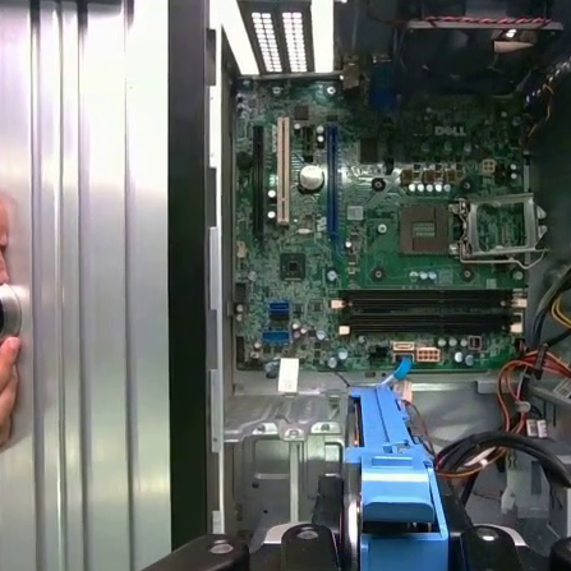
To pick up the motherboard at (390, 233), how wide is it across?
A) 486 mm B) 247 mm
B)

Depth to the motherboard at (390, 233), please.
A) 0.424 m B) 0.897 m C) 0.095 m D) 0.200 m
A)

